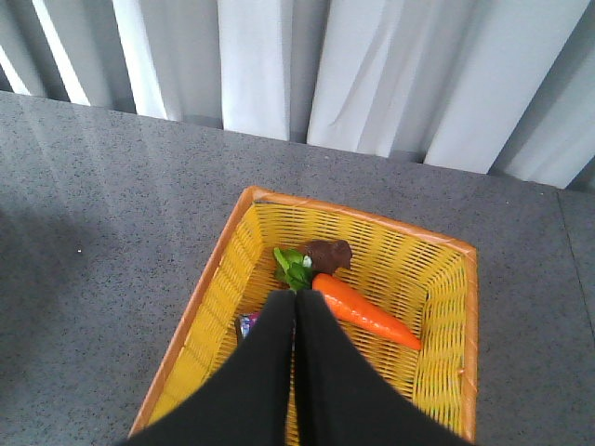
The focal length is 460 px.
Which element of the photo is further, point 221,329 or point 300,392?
point 221,329

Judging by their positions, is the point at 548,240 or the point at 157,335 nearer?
the point at 157,335

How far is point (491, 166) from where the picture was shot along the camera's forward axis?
2.314 feet

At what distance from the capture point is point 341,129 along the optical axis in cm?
66.4

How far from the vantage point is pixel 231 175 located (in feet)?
2.144

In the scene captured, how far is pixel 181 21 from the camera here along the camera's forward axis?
612 millimetres

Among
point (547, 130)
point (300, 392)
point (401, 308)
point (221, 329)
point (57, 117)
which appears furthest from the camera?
point (57, 117)

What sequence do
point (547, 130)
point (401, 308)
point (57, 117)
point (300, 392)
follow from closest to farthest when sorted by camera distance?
point (300, 392)
point (401, 308)
point (547, 130)
point (57, 117)

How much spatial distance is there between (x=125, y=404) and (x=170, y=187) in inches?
11.18

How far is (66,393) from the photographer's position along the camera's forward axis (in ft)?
1.516

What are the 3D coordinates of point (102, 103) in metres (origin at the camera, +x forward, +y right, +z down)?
(0.729, -0.303, -0.172)

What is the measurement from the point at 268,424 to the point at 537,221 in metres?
0.688

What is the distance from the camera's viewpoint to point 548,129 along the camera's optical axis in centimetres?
62.1

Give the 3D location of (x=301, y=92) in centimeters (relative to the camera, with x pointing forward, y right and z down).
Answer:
(65.6, 1.0, -17.2)

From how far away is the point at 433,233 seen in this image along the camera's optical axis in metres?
0.536

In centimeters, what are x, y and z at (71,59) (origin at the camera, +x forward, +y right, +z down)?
(65.8, -31.8, -21.8)

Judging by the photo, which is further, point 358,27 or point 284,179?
point 284,179

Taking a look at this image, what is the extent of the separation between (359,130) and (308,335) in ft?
1.952

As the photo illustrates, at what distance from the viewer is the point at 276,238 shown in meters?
0.568

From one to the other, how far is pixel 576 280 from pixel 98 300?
0.596 m

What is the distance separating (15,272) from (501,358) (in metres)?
0.569

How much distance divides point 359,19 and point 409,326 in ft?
1.153

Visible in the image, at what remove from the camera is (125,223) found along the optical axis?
591mm
